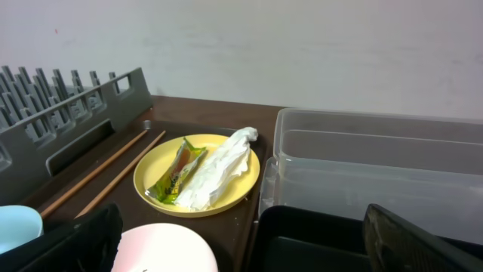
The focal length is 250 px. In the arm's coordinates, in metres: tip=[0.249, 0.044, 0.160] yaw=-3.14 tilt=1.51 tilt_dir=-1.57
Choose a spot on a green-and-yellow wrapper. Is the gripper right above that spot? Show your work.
Green-and-yellow wrapper: pixel (163, 191)
Spot straight below the gripper: below the picture
Gap right in the picture ≈ -0.113 m
Gap up in the picture ≈ 0.193 m
Picture right, in the arm's axes = (cos(yaw), sin(yaw)) = (cos(-3.14), sin(-3.14)) = (-1.000, -0.002)
Picture up, in the arm's axes = (-sin(yaw), cos(yaw)) = (0.002, -1.000)
Move = gap right · picture right + gap up · picture up = -0.113 · (-1.000, -0.002) + 0.193 · (0.002, -1.000) = (0.113, -0.193) m
Goal = tip + move = (0.249, 0.044) + (0.113, -0.193) = (0.362, -0.149) m
Length of the move = √(0.113² + (-0.193)²) = 0.224 m
Lined up (within 0.02 m)? 0.224 ≥ 0.02, so no
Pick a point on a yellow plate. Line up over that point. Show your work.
Yellow plate: pixel (155, 162)
Spot straight below the gripper: below the picture
Gap right in the picture ≈ -0.145 m
Gap up in the picture ≈ 0.260 m
Picture right, in the arm's axes = (cos(yaw), sin(yaw)) = (cos(-3.14), sin(-3.14)) = (-1.000, -0.002)
Picture up, in the arm's axes = (-sin(yaw), cos(yaw)) = (0.002, -1.000)
Move = gap right · picture right + gap up · picture up = -0.145 · (-1.000, -0.002) + 0.260 · (0.002, -1.000) = (0.146, -0.260) m
Goal = tip + move = (0.249, 0.044) + (0.146, -0.260) = (0.395, -0.216) m
Length of the move = √(0.146² + (-0.260)²) = 0.298 m
Lined up before the move (within 0.02 m)? 0.298 ≥ 0.02, so no
